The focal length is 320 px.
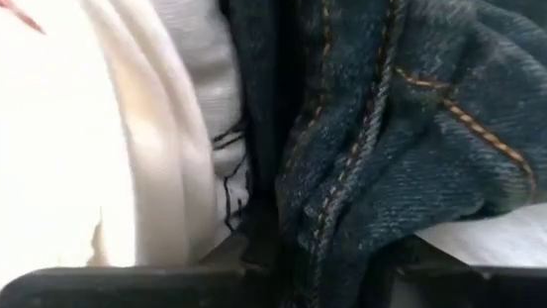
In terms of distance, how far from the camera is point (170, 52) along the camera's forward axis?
3.02 inches

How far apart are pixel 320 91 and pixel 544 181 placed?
0.051 metres

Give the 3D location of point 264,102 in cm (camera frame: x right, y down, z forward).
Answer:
(-0.2, -1.4, 8.8)

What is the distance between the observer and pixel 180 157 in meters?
0.081

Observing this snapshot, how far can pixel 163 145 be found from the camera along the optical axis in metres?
0.078

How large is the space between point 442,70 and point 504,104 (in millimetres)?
15

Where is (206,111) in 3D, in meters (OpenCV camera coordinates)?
(-0.018, -0.011, 0.085)

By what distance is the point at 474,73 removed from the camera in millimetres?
68

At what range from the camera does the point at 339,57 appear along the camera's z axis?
74 mm

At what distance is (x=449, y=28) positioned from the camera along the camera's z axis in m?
0.068

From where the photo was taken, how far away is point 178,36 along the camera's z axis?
7.9 cm

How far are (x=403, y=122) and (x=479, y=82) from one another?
0.058ft

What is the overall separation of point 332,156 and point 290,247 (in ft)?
0.079

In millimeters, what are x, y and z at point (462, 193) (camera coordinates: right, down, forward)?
(41, 9, 68)

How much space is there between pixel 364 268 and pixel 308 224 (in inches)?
0.63

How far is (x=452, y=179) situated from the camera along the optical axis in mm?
68

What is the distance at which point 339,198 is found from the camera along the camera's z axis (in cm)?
7.3

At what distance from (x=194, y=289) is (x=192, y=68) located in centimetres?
6.1
